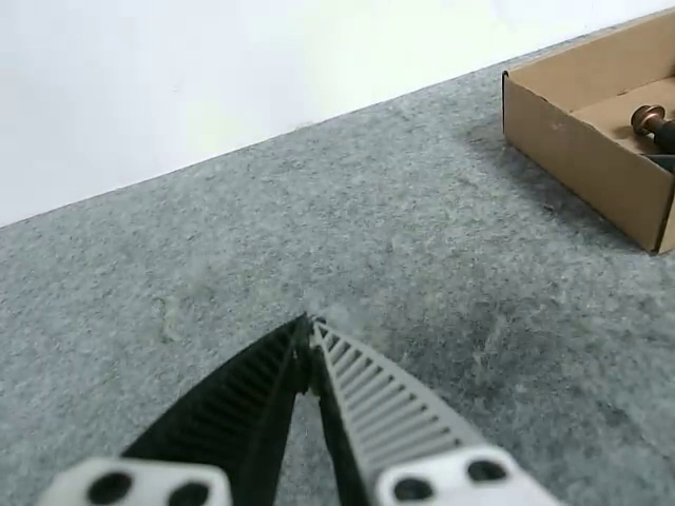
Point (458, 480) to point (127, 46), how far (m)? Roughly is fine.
0.41 m
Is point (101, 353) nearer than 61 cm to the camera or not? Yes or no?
yes
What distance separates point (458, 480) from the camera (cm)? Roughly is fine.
7 cm
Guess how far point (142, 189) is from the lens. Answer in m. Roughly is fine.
0.44 m
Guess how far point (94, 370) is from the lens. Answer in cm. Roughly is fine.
28 cm
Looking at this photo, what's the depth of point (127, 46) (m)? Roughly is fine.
0.38 m
